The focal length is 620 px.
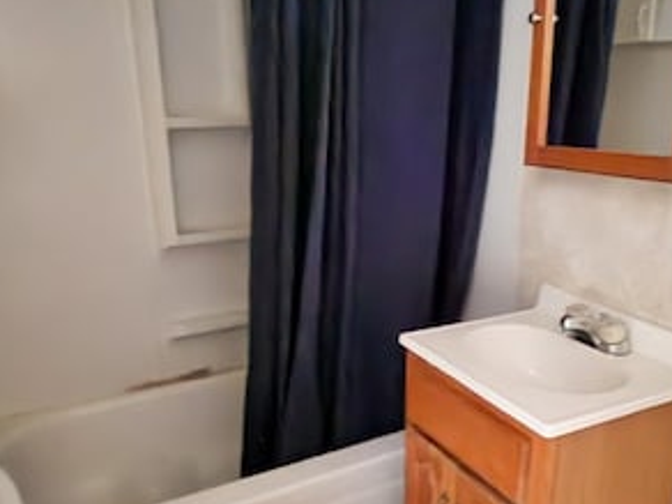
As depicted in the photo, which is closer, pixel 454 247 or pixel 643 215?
pixel 643 215

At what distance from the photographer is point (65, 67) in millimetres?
1787

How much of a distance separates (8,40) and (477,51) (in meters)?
1.25

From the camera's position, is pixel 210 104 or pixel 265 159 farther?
pixel 210 104

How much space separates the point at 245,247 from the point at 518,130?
0.98 metres

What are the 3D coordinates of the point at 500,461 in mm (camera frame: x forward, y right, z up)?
(1188, 333, -424)

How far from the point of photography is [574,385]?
135 centimetres

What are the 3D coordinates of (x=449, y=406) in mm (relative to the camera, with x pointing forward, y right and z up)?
(1320, 254, -345)

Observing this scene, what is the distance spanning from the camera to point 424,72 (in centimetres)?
160

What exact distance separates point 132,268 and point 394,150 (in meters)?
0.93

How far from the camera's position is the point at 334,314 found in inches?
64.8

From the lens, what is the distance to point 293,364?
162cm

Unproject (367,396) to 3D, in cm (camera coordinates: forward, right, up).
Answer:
(172, 9, -42)

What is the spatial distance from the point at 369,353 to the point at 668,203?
84 centimetres

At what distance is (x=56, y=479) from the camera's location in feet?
6.07

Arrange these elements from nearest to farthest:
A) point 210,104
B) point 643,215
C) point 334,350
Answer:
1. point 643,215
2. point 334,350
3. point 210,104

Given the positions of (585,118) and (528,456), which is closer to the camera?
(528,456)

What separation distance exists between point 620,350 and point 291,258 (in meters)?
0.81

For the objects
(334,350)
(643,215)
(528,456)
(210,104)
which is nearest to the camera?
(528,456)

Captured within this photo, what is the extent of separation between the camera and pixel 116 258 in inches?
77.1

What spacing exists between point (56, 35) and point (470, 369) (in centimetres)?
142

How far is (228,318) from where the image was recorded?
7.01ft

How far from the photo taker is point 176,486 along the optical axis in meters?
2.01
